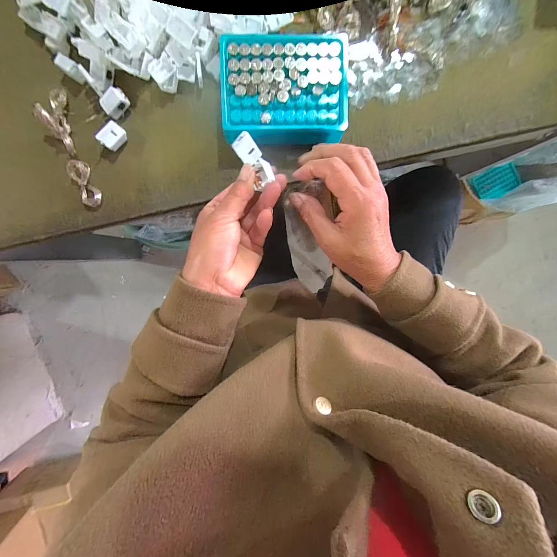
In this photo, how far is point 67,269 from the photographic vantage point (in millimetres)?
971

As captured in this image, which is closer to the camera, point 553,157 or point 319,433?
point 319,433

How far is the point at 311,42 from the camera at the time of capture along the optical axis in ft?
0.853

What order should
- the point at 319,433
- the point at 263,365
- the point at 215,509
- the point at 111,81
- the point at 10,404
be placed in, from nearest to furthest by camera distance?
the point at 215,509 < the point at 319,433 < the point at 263,365 < the point at 111,81 < the point at 10,404

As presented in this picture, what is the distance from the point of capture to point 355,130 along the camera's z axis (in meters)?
0.306

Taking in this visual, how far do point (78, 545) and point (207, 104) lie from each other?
1.229 ft

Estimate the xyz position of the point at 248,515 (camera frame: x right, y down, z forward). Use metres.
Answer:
(-0.018, 0.142, 0.153)

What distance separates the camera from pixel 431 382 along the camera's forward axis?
184mm

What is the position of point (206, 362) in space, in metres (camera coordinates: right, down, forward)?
(-0.070, 0.082, 0.249)

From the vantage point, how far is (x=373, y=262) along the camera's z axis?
0.241 meters

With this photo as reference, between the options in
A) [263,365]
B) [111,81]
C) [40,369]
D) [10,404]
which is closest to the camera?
[263,365]

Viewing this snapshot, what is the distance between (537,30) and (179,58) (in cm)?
41.0

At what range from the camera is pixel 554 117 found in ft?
1.001

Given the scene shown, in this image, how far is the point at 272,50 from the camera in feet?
0.853

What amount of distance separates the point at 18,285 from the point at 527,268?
2009 mm

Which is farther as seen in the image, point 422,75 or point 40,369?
point 40,369

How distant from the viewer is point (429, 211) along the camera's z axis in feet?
1.334

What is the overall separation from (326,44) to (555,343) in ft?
5.144

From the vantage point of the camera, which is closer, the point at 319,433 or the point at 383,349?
the point at 319,433

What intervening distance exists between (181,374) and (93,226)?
0.203 meters

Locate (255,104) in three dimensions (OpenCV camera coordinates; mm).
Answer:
(-24, -182, 268)

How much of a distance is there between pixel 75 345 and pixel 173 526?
1.107 meters

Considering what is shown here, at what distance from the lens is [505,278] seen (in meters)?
1.053
